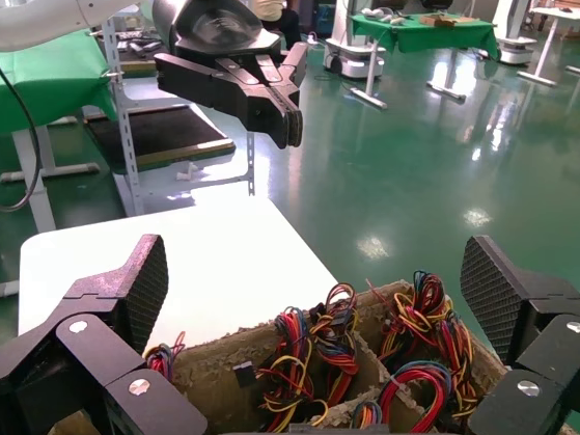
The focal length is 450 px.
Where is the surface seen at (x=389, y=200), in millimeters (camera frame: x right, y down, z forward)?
(501, -84, 2293)

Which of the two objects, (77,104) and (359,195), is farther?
(359,195)

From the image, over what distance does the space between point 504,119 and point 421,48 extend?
804 millimetres

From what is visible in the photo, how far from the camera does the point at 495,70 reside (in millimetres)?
4312

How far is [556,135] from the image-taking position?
3058mm

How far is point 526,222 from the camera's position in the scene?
2.18 m

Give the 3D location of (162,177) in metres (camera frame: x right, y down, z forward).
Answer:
(-0.486, -0.154, 1.715)

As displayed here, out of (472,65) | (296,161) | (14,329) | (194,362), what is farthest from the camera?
(472,65)

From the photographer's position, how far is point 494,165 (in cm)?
266.3

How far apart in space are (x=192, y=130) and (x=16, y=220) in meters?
0.97

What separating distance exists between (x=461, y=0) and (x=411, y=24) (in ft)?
9.69

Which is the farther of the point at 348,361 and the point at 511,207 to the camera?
the point at 511,207

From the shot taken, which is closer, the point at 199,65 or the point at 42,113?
the point at 199,65

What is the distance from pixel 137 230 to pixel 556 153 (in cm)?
276.2

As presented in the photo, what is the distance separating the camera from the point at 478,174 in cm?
256.0

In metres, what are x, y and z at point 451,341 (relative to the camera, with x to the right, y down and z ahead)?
(0.146, 0.112, 0.409)

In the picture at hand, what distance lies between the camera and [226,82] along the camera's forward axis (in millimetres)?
308

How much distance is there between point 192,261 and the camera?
35.20 inches

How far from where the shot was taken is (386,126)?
310.4 centimetres

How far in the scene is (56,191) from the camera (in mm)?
2222

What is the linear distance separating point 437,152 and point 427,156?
100 mm

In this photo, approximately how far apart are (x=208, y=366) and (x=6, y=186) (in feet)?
7.59

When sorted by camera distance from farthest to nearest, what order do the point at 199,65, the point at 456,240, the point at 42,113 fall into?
the point at 456,240 → the point at 42,113 → the point at 199,65
